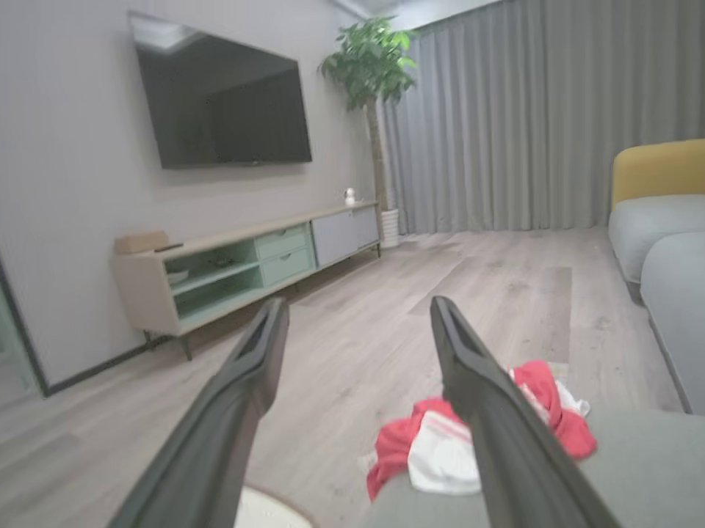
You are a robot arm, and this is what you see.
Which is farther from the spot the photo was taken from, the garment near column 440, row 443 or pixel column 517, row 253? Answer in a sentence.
Looking at the garment near column 440, row 443 and pixel column 517, row 253, the one further back is pixel column 517, row 253.

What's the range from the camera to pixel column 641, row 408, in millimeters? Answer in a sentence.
The distance between the lens and pixel column 641, row 408 is 931 mm.

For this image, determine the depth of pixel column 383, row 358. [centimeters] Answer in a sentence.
The camera is separated from pixel column 383, row 358 by 141.3 cm.

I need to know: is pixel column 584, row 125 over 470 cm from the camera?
no

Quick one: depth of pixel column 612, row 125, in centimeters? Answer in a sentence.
From the lens, pixel column 612, row 125 is about 300.0 cm away.

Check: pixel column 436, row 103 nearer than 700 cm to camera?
yes

